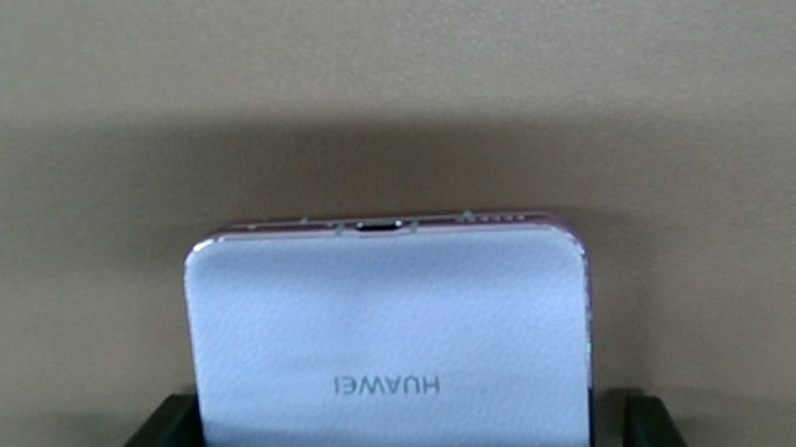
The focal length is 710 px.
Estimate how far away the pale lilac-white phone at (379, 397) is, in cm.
13.0
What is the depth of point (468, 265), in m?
0.125
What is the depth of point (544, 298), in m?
0.125
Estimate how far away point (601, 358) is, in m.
0.146
